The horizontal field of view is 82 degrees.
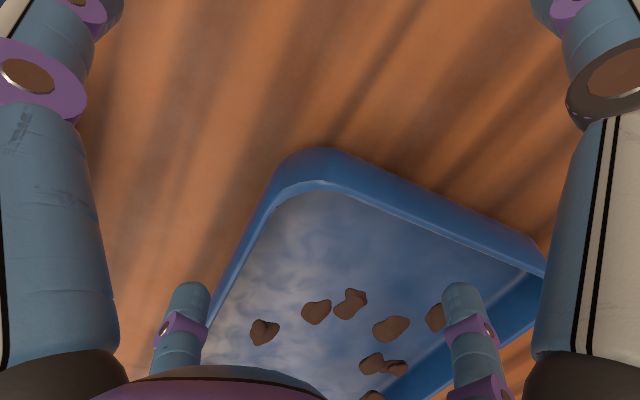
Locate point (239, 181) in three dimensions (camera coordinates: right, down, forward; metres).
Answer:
(-0.055, -0.013, 0.255)

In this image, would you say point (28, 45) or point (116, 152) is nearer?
point (28, 45)

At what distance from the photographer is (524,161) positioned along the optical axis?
0.243 m

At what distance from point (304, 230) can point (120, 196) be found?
0.133 m

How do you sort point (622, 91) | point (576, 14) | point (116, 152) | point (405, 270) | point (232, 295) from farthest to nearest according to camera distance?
point (232, 295)
point (405, 270)
point (116, 152)
point (576, 14)
point (622, 91)

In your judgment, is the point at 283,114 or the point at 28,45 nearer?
the point at 28,45

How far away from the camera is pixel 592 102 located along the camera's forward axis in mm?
73

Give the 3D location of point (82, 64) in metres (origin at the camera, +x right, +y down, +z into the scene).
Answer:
(-0.058, -0.033, 0.091)

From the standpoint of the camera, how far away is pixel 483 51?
0.662 feet

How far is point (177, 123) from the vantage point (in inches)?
9.04

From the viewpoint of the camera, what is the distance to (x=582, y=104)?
7.5 cm

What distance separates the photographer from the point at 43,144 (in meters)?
0.065

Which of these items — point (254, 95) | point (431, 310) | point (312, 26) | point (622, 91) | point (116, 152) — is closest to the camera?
point (622, 91)

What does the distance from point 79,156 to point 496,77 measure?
0.690ft

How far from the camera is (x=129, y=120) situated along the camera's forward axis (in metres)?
0.229

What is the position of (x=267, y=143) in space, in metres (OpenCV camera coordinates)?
(-0.033, -0.036, 0.237)

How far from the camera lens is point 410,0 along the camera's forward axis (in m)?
0.188

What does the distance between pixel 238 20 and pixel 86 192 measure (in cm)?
15.6

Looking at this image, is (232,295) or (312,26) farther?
(232,295)

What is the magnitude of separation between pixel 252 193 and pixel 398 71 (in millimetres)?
125

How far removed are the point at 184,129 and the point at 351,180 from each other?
11.0cm

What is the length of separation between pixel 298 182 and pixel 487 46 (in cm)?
12.6

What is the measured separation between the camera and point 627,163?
6.0cm
